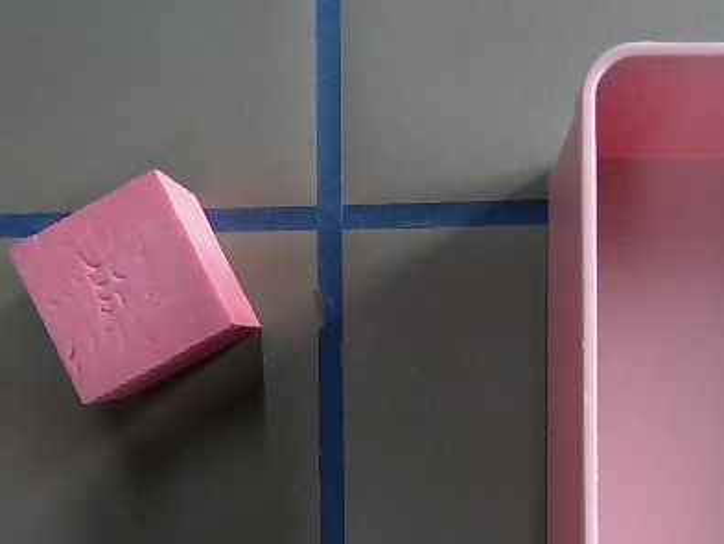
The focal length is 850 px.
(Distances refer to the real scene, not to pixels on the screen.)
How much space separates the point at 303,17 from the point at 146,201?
0.114 m

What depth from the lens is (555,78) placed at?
35.0 cm

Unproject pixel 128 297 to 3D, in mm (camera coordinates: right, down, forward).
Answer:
(-81, 9, 292)

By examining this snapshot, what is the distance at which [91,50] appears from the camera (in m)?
0.359

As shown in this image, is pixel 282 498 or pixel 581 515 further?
pixel 282 498

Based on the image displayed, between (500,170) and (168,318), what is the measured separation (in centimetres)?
14.6

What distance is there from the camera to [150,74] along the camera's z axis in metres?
0.357

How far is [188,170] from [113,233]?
6.8 centimetres

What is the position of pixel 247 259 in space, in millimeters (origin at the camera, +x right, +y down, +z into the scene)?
(-47, -5, 349)

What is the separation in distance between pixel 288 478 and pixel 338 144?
0.452ft

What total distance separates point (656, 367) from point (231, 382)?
169 millimetres

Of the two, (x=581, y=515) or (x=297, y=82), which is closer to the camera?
(x=581, y=515)

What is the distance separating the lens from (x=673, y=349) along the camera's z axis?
337 millimetres

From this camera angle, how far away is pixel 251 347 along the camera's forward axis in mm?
346

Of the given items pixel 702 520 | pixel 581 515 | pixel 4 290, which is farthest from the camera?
pixel 4 290

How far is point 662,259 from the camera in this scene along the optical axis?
34.0cm

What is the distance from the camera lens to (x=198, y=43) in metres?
0.358

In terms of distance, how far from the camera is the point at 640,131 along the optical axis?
31.5 cm

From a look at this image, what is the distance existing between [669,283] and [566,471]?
99 mm

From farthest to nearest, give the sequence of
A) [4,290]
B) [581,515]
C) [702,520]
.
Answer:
[4,290] > [702,520] > [581,515]

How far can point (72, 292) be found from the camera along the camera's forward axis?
293mm

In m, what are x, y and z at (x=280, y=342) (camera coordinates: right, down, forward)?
(-0.033, 0.029, 0.346)

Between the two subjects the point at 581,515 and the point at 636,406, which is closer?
the point at 581,515
